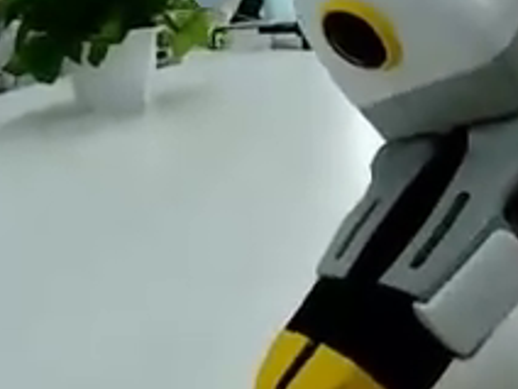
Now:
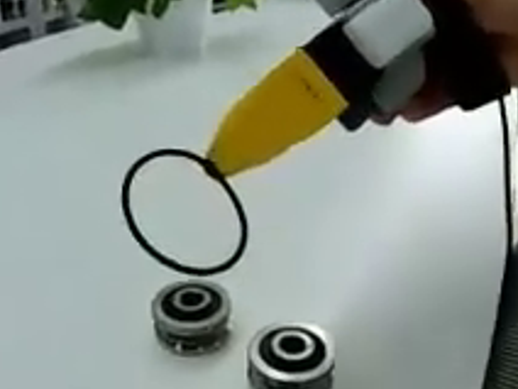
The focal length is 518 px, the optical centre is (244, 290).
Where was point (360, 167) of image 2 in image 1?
hidden
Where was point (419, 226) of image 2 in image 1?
hidden
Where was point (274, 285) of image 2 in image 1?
out of view
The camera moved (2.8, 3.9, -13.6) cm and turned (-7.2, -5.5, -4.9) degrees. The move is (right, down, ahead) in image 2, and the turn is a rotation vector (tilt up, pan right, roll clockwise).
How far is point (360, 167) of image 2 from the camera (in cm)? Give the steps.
In image 1: hidden, so can't triangulate
Estimated depth ≈ 44.6 cm
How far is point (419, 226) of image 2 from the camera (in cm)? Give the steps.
In image 1: hidden, so can't triangulate
Estimated depth ≈ 36.6 cm
